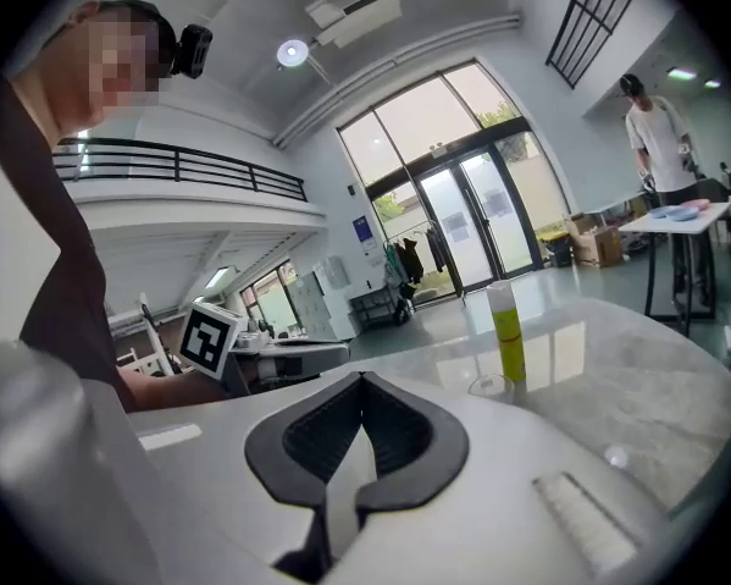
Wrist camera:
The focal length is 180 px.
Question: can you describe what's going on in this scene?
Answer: it's a wide, fisheye view of a bright, high-ceilinged indoor space, with a black gripper in front and a shiny table beyond it. one person is close by on the left, and another is standing at a white table on the right. tall glass doors and windows are at the back, and a railing runs along an upper level.

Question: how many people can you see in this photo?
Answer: there are two people in view.

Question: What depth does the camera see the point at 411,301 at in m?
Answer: 3.65 meters

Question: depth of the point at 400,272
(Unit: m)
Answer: 3.11 meters

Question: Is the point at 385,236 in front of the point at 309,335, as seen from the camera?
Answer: yes

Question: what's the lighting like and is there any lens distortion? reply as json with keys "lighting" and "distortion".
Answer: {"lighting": "bright daylight from the windows plus some ceiling lights", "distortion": "strong fisheye curve with dark corners"}

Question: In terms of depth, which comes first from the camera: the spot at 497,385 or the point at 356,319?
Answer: the spot at 497,385

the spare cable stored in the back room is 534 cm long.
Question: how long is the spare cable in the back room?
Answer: 534 cm

